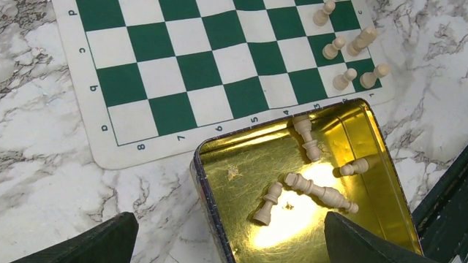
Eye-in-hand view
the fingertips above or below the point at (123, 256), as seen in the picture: above
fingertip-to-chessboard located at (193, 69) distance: 20.8 centimetres
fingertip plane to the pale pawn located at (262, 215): 7.7 centimetres
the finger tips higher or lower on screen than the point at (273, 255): higher
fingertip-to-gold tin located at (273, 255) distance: 16.2 centimetres
